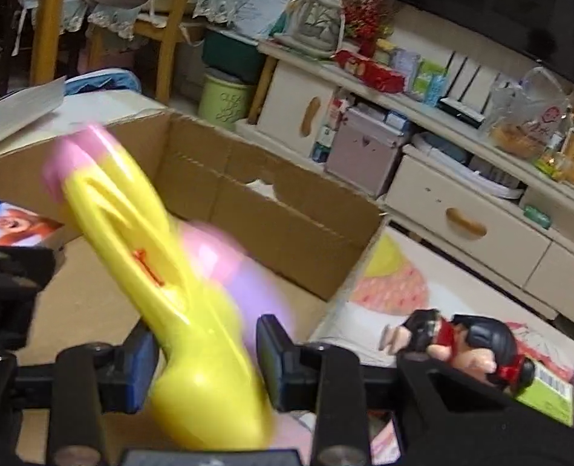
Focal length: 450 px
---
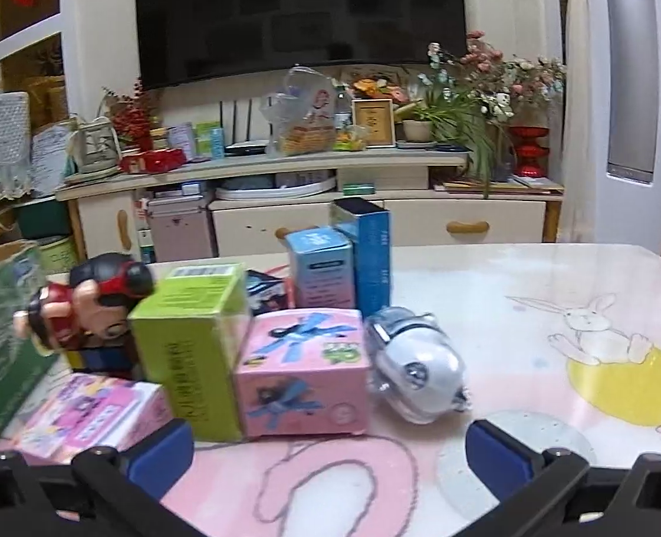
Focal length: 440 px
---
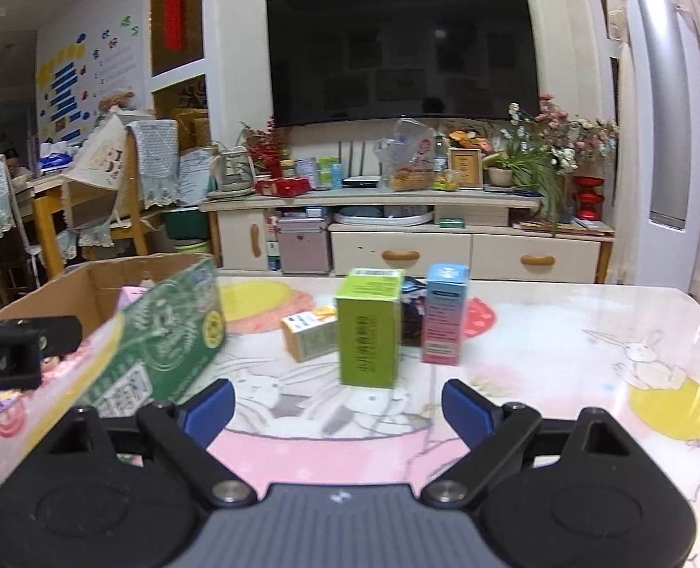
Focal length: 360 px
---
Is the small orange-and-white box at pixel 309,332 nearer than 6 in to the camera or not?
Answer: nope
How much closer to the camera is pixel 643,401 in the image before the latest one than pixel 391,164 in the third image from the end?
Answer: 43.0 in
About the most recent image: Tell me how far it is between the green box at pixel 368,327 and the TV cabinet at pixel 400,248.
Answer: 42.2 in
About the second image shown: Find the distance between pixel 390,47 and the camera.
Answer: 53.1 in
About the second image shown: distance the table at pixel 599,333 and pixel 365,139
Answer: 44.4 in
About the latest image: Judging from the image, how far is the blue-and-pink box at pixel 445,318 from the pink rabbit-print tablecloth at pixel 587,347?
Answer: 6.7 in
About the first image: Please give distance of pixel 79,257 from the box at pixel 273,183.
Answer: 6.3 in
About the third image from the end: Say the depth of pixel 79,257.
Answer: 12.1 in
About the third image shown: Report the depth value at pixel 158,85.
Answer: 61.7 in
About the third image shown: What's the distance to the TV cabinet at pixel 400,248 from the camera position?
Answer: 52.2 in
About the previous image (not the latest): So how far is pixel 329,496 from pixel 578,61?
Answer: 55.0 in
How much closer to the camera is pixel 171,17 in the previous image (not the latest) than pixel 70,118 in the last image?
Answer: 18.5 in
